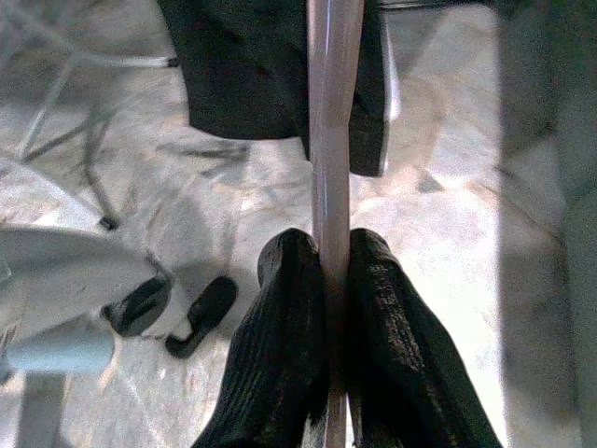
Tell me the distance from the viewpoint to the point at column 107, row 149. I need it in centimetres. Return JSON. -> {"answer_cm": 92.7}
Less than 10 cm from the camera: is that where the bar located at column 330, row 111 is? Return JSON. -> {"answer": true}
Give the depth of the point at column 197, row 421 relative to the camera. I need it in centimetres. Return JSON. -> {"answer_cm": 67.7}
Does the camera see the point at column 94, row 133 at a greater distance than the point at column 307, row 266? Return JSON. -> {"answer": true}
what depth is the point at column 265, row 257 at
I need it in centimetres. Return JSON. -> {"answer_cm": 8.5}
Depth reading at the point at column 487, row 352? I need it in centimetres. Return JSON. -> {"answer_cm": 63.5}
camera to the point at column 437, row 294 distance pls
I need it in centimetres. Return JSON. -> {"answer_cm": 68.4}
